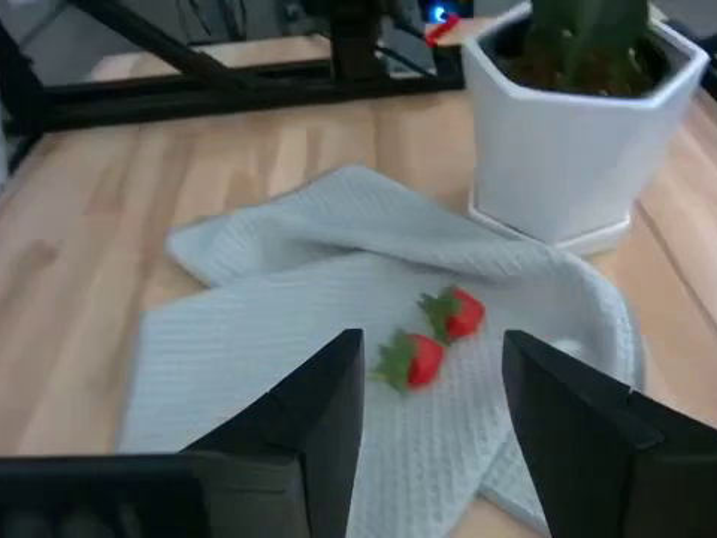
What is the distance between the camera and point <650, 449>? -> 55 millimetres
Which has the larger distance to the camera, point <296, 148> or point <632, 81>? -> point <296, 148>
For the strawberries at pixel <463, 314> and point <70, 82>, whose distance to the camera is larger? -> point <70, 82>
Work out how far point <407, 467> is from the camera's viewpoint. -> 259 millimetres
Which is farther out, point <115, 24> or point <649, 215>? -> point <115, 24>
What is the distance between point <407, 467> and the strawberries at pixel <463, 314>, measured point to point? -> 98 millimetres
